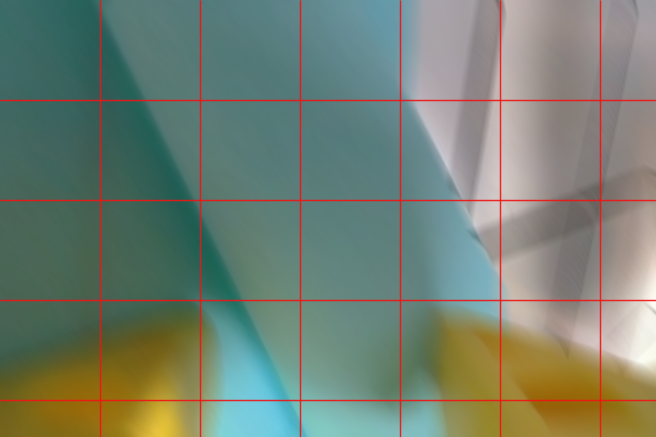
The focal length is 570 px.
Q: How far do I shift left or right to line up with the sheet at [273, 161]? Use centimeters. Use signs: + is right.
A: -0.6
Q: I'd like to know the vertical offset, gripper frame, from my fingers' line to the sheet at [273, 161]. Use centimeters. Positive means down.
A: -3.6
